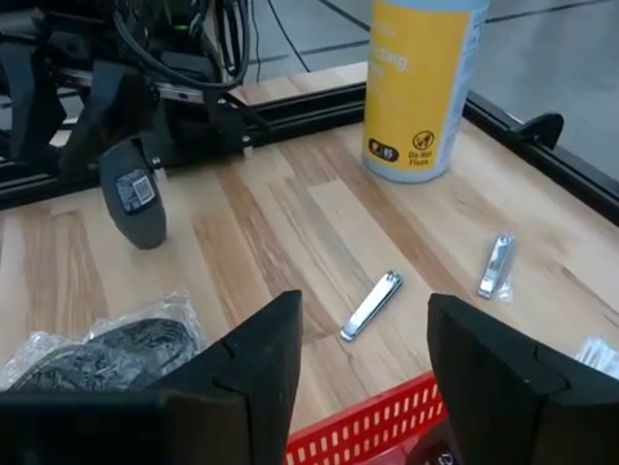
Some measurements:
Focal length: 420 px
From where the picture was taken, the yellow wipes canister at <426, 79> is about 39.7 cm away.
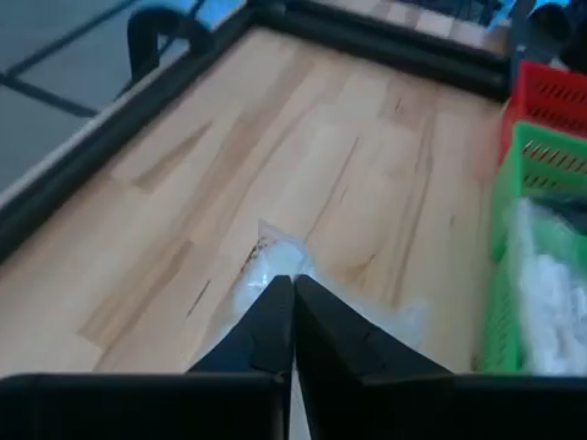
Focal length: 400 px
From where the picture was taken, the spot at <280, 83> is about 41.8 cm away.
